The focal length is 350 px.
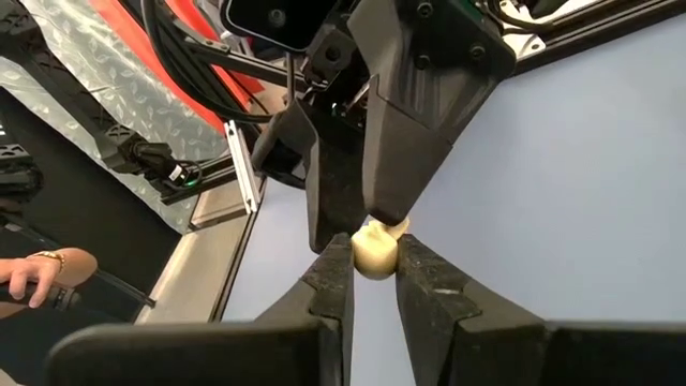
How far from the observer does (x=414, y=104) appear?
11.8cm

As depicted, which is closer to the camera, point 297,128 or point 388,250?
point 388,250

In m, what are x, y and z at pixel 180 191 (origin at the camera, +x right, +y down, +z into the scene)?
(-0.354, -0.003, 0.755)

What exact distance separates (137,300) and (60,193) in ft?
2.85

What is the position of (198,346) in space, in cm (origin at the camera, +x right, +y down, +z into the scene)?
(-1.4, 1.5, 3.4)

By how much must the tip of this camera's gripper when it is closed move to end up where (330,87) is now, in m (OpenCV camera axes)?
(-0.017, -0.071, 0.066)

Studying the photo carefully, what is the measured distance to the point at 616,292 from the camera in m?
0.24

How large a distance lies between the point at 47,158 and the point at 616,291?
2761mm

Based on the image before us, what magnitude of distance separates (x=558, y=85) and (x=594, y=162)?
0.439ft

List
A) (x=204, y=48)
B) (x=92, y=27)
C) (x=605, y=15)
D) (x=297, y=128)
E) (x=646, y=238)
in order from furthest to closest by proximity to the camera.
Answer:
(x=92, y=27) > (x=204, y=48) > (x=605, y=15) > (x=646, y=238) > (x=297, y=128)

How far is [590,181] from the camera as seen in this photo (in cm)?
30.5

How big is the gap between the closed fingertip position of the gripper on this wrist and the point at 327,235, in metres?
0.03

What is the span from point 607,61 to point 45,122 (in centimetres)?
272.5

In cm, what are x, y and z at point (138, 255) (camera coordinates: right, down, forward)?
(-146.3, 45.2, 247.7)

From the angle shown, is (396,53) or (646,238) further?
(646,238)

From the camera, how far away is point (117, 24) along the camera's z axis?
8.592 feet

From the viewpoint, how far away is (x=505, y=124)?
40.5cm

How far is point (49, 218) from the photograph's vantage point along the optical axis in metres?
2.09

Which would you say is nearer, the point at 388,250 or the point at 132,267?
the point at 388,250

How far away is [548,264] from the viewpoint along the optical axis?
0.28 meters

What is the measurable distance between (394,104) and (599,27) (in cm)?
44.2

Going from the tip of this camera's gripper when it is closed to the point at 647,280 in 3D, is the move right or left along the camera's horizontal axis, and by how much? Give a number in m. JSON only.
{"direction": "right", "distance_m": 0.200}

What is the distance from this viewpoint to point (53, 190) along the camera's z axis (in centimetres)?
212.0

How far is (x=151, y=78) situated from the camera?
2833mm

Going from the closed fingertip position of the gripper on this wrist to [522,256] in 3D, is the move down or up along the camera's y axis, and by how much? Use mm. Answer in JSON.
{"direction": "down", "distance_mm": 35}

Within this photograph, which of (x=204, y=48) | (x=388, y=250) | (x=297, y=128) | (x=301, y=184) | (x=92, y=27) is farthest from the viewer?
(x=92, y=27)

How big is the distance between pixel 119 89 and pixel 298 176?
2996mm
